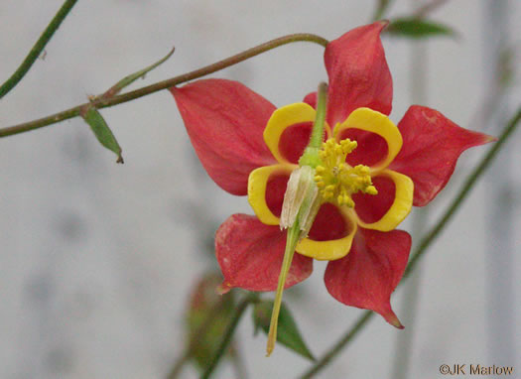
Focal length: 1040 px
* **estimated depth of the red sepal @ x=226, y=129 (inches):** 6
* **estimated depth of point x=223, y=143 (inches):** 6
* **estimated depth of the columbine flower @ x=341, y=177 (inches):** 6
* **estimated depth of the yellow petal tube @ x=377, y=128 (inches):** 6
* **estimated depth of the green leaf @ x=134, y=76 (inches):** 6
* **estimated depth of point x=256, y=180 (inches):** 6
